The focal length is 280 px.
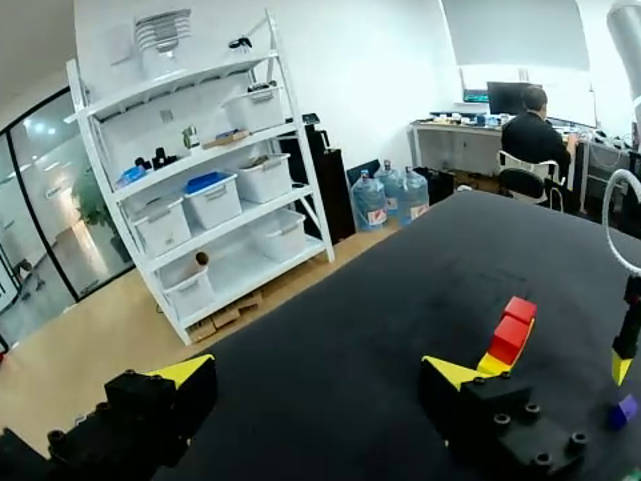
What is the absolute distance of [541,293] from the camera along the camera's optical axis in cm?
36.5

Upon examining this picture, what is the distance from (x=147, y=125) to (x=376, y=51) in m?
2.098

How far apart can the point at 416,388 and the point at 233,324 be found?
146.4cm

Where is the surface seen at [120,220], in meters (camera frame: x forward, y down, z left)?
(1.101, -0.112, 0.959)

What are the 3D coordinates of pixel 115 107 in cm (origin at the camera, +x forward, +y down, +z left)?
(108.8, -74.4, 109.6)

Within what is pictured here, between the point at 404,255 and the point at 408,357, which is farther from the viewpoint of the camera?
the point at 404,255

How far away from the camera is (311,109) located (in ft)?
6.883

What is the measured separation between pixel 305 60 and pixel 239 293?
1835 mm

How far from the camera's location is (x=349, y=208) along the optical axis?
6.918 feet

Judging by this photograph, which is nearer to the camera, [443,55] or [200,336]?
[200,336]

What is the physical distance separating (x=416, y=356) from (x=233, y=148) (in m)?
1.343

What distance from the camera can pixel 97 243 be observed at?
225.1 centimetres

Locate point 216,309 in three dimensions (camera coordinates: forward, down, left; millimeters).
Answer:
(1604, 420, 639)

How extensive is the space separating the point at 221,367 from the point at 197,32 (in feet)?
6.264

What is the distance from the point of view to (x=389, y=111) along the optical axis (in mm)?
2501

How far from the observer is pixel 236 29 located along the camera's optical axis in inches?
56.42

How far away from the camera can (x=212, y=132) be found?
65.94 inches

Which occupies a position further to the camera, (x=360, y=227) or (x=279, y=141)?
(x=360, y=227)

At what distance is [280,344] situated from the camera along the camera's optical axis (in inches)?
16.25

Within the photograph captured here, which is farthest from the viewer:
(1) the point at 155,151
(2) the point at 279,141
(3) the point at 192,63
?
(2) the point at 279,141

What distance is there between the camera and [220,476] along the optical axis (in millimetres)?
223

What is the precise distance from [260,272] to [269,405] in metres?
1.408

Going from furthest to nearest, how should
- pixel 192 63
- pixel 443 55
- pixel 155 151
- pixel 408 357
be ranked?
1. pixel 443 55
2. pixel 155 151
3. pixel 192 63
4. pixel 408 357
